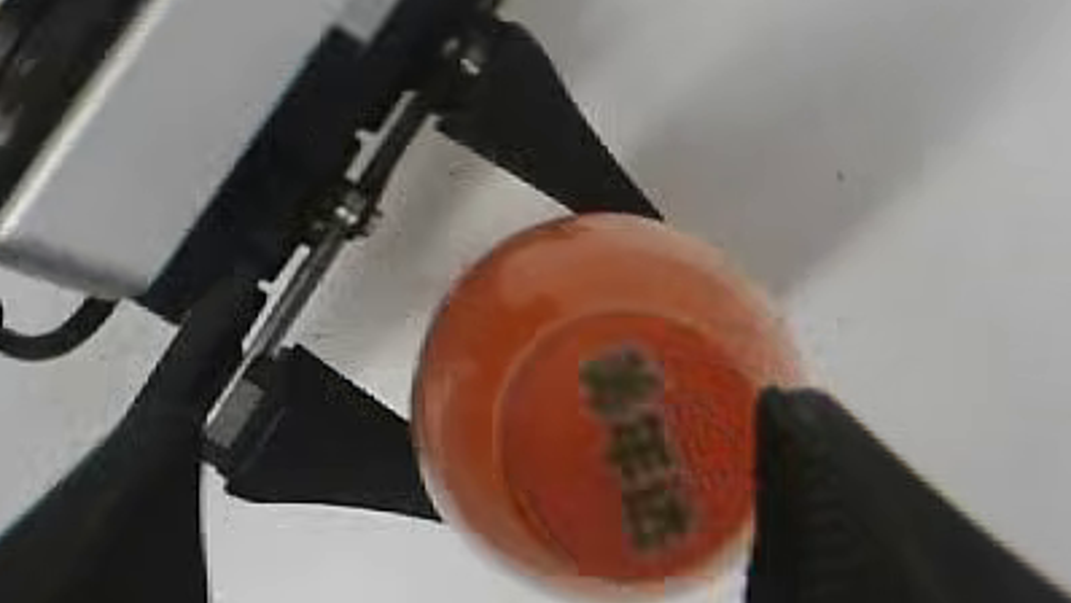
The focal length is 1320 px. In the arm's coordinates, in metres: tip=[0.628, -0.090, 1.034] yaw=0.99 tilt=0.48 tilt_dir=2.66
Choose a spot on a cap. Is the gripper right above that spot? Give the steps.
Cap: at (622, 410)
Spot straight below the gripper: (493, 460)
Error right in the image ~ 0.014 m
Error up in the image ~ 0.006 m
Image right, in the arm's axes = (cos(yaw), sin(yaw)) = (cos(0.99), sin(0.99)) = (0.549, 0.836)
Image up, in the arm's axes = (-sin(yaw), cos(yaw)) = (-0.836, 0.549)
Move = error right * image right + error up * image up = 0.014 * (0.549, 0.836) + 0.006 * (-0.836, 0.549) = (0.003, 0.015) m
Goal = tip + move = (0.628, -0.090) + (0.003, 0.015) = (0.631, -0.075) m
Length of the move = sqrt(0.003**2 + 0.015**2) = 0.015 m
Lined up (within 0.02 m)? 0.015 < 0.02, so yes
